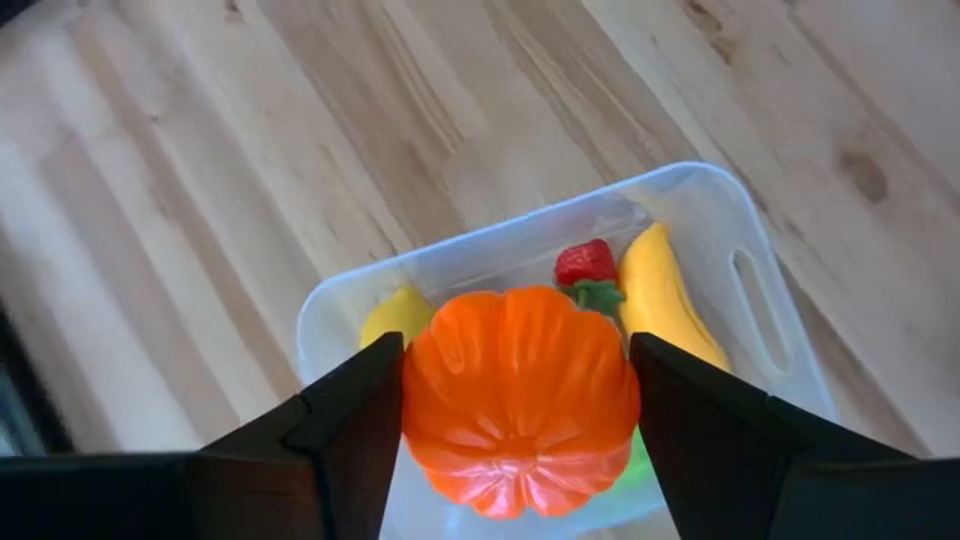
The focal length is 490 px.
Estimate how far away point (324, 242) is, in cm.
28.3
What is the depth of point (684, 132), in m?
0.27
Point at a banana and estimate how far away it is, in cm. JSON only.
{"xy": [657, 312], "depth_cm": 23.2}
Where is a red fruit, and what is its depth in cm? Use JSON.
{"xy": [585, 261], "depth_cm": 24.3}
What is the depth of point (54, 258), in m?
0.30
